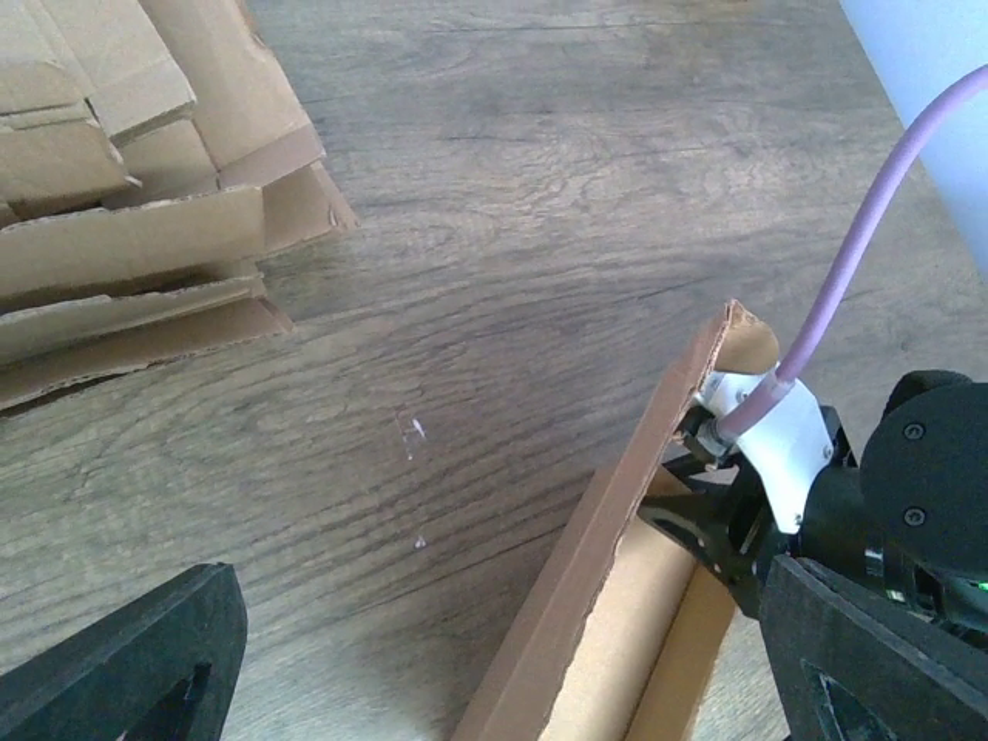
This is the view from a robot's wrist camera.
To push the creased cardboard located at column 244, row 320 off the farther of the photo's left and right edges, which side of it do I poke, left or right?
left

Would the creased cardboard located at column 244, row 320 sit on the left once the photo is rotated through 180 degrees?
no

